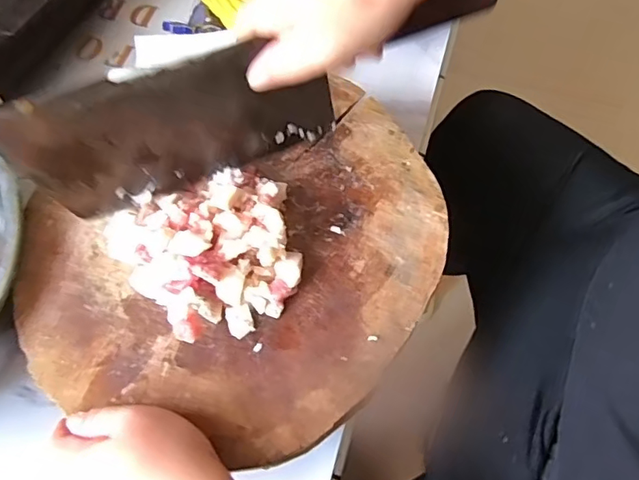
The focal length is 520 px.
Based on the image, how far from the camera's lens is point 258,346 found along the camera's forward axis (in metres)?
0.348

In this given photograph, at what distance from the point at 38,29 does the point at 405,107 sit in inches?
14.80

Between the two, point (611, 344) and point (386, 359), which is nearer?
point (611, 344)

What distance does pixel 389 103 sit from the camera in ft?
1.740

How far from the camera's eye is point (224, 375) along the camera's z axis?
345 millimetres

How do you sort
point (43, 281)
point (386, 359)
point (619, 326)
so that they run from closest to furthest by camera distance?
point (619, 326)
point (386, 359)
point (43, 281)

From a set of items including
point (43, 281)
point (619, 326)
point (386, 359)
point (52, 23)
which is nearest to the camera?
point (619, 326)

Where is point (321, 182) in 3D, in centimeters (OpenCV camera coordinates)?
(0.1, -4.4, 39.6)

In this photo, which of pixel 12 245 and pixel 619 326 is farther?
pixel 12 245

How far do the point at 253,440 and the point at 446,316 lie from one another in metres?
0.672

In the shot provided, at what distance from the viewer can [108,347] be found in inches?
14.03

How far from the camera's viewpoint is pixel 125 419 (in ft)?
1.004

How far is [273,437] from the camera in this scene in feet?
1.076

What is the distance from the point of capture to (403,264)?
1.199ft

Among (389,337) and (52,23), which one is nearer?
(389,337)

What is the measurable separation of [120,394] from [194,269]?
0.097 m

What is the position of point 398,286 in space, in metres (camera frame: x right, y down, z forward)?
(0.054, 0.032, 0.359)

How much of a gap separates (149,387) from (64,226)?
14.3 cm

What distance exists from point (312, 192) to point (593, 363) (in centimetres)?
22.7

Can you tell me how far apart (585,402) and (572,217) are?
0.321m

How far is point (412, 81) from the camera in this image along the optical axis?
1.754 ft

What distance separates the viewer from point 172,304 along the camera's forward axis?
334 millimetres

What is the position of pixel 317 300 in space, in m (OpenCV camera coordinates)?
(-0.001, 0.041, 0.359)
